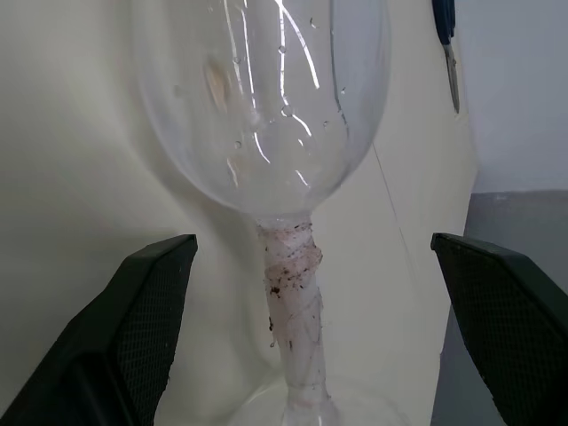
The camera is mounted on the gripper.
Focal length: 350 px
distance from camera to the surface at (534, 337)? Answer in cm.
6 cm

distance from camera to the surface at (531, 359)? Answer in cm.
6 cm

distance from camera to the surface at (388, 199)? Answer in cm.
26 cm

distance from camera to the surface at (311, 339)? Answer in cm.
11 cm

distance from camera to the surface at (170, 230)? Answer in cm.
11 cm

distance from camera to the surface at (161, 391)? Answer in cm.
8 cm

